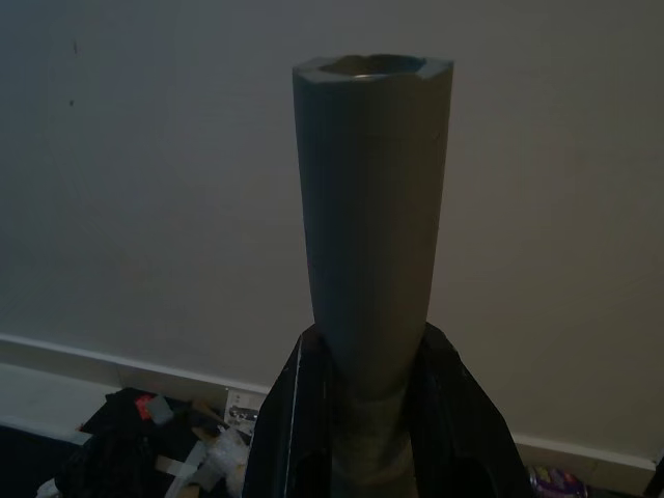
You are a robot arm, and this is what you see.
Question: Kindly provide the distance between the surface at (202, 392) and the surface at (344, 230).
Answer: 919 millimetres.

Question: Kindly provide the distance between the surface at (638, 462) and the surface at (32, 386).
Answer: 1222 millimetres.

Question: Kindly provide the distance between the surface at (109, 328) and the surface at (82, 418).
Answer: 191 millimetres.

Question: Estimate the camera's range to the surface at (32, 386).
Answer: 938 millimetres.

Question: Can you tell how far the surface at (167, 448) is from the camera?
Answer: 809 millimetres.

